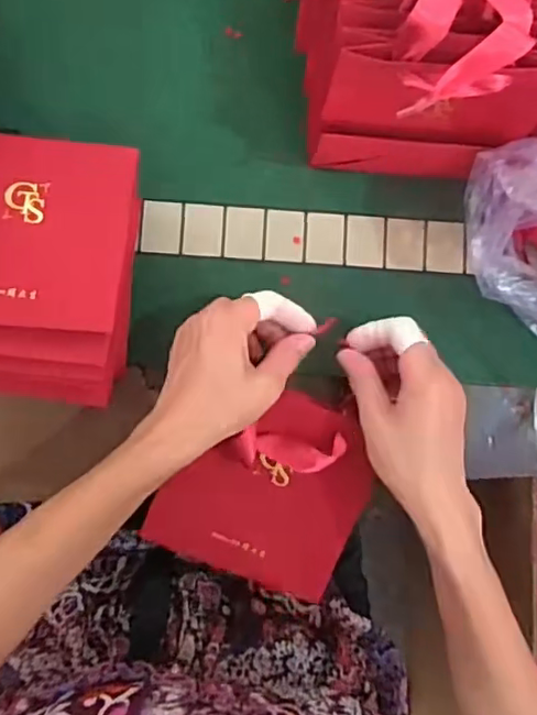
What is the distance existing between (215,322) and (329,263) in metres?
0.129

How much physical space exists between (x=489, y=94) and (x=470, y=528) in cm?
26.6

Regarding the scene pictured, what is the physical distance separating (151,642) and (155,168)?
360 mm

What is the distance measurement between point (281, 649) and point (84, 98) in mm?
463

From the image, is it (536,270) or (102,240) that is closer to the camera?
(102,240)

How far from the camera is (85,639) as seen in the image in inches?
19.59

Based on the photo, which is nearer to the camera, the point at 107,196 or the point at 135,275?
the point at 107,196

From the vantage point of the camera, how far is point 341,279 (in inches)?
19.27

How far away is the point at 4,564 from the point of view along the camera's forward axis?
37.4 centimetres

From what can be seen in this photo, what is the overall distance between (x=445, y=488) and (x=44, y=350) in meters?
0.267

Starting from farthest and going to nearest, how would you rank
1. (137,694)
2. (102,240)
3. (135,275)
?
1. (135,275)
2. (102,240)
3. (137,694)

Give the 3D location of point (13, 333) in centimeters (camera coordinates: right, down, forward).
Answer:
(-16.2, -1.6, 41.0)

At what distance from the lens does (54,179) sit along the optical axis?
1.416 ft

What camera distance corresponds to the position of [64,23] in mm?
498

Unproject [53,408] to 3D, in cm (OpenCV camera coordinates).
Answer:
(-15.9, 3.7, 47.9)

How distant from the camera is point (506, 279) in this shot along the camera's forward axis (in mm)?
481

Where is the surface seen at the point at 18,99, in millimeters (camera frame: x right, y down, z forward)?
(-195, -202, 491)

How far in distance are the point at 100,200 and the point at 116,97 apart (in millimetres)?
128

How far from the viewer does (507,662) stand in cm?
40.8

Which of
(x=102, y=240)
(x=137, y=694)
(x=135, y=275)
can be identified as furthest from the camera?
(x=135, y=275)

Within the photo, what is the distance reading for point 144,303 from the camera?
47.9 cm

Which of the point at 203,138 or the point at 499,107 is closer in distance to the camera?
the point at 499,107

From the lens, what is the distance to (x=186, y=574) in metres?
0.546
